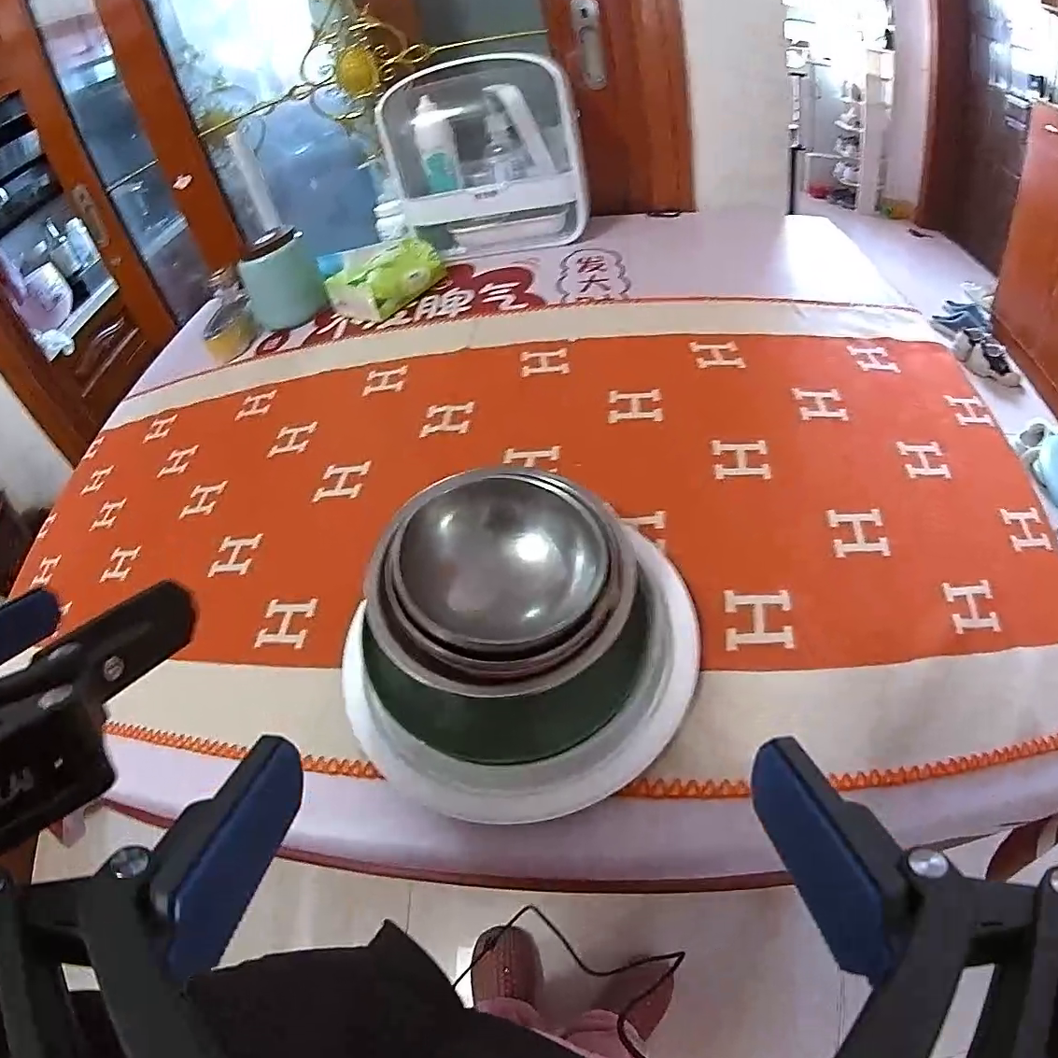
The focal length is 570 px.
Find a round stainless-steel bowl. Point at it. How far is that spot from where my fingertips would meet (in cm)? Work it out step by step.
Where the fingertips would meet: pixel (531, 735), depth: about 12.9 cm
Round stainless-steel bowl: pixel (501, 557), depth: about 30.3 cm
Forward = object depth - fingertip depth = 30.3 - 12.9 = 17.4 cm
Right of the fingertips: about -1.5 cm
Down from the fingertips: about -4.8 cm
Straight-line distance = sqrt(forward^2 + right^2 + down^2) = sqrt(17.4^2 + (-1.5)^2 + (-4.8)^2) = 18.1 cm
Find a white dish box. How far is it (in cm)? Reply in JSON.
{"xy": [480, 139], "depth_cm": 60.5}
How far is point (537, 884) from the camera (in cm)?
32.2
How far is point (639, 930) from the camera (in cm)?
86.2
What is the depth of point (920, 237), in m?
2.126
